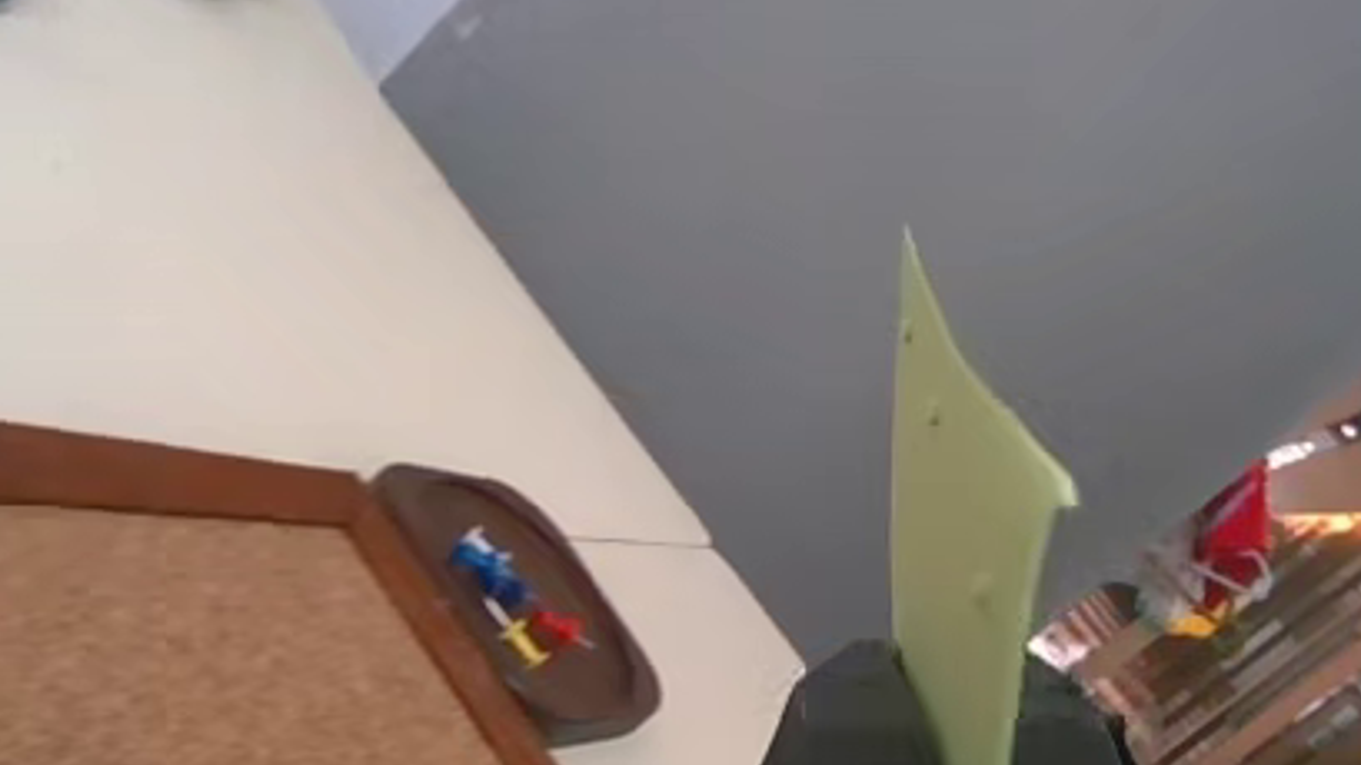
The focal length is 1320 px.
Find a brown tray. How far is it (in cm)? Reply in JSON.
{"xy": [587, 693], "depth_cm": 37.2}
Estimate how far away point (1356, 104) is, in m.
0.818
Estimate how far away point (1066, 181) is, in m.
0.810
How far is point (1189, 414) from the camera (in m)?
0.915
